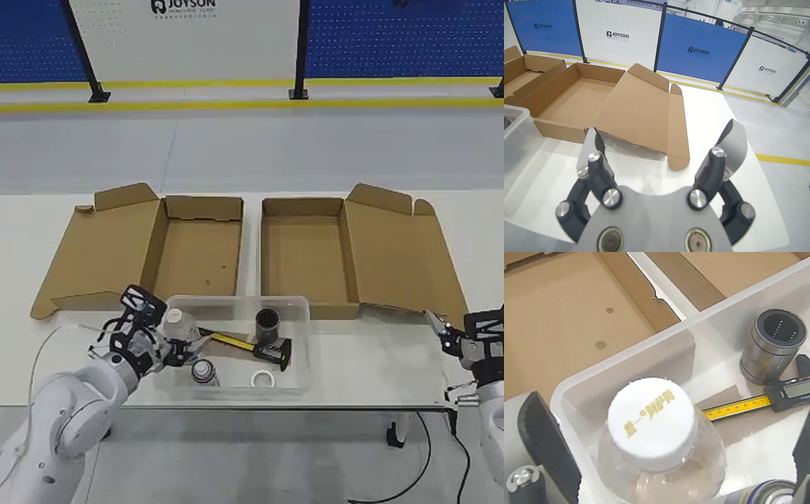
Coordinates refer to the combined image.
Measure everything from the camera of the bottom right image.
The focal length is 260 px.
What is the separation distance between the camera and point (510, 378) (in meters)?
0.309

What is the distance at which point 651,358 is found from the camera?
21.8cm

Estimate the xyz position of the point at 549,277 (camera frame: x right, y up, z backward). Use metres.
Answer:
(-0.156, 0.146, -0.392)

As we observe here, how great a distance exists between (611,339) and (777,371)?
20.0 cm

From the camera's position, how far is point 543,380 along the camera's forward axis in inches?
12.03

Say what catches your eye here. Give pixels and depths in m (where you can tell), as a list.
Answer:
- bearing [773, 344]: 0.241 m
- caliper [774, 402]: 0.264 m
- capped bottle [660, 472]

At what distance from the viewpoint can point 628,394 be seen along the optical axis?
0.088m

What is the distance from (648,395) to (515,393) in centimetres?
26.5

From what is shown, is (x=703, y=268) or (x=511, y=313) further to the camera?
(x=703, y=268)

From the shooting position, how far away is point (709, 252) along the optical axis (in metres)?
0.408

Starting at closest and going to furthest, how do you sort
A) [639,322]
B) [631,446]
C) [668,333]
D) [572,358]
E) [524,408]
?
[631,446] < [524,408] < [668,333] < [572,358] < [639,322]

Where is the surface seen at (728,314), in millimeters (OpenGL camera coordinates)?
(65, 57, -232)

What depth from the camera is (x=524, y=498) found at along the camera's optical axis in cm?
7.9

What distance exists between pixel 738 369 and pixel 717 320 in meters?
0.096

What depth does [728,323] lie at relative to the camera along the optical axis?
24.1 cm

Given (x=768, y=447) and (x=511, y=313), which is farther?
(x=511, y=313)

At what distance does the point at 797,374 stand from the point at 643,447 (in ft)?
0.899

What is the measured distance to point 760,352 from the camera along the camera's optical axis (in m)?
0.259
